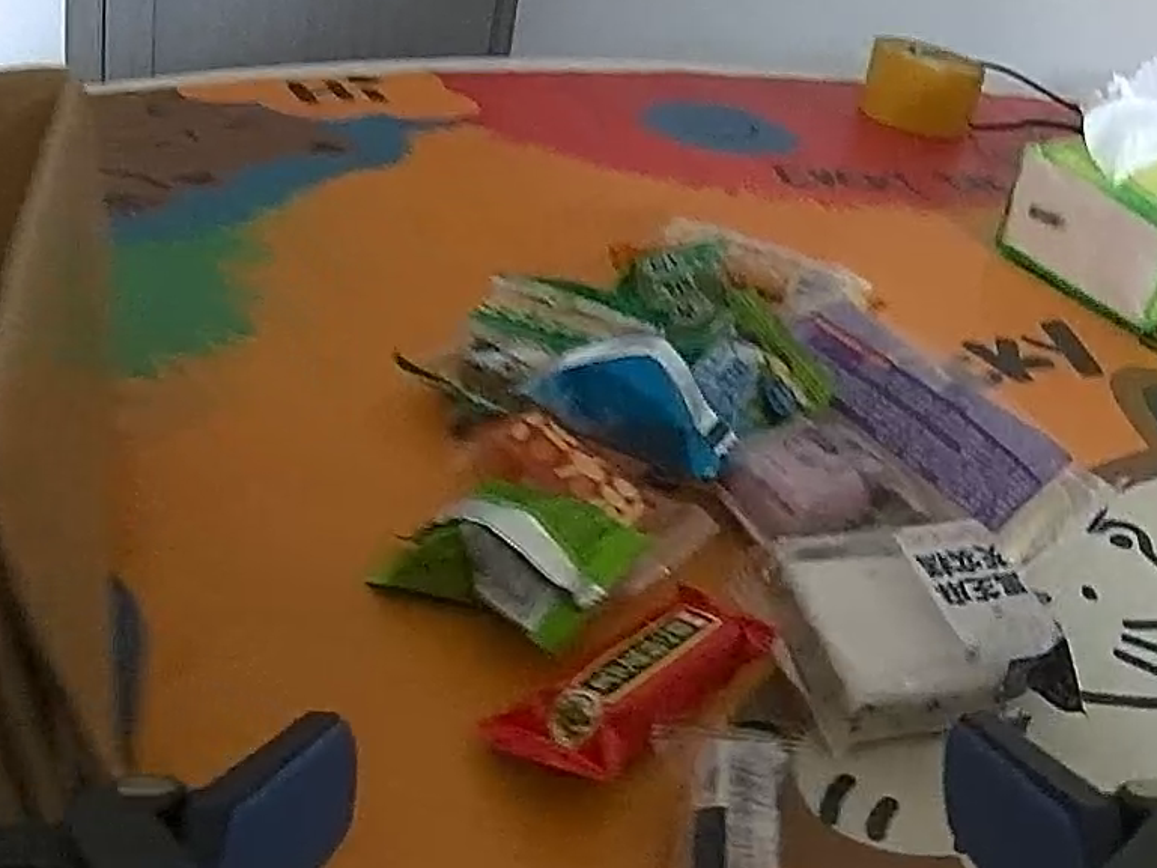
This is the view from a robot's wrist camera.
1. Which of these two is further from the camera: the green packet located at (534, 555), the tape roll located at (920, 88)? Return JSON.
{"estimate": "tape roll"}
2. Need depth of the blue packet located at (628, 393) from the camera. Answer in cm. Return JSON.
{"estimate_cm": 29.9}
3. What's your best estimate of how long the blue packet located at (628, 393) is, in cm? Return JSON.
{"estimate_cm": 5.3}
4. The blue packet located at (628, 393) — how wide is it in reality, in cm? Return JSON.
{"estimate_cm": 3.2}
